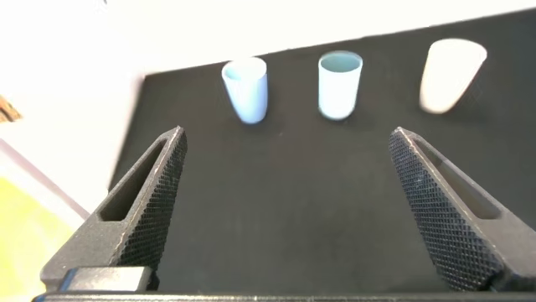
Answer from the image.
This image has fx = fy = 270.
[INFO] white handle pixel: white handle not visible
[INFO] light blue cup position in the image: column 245, row 89
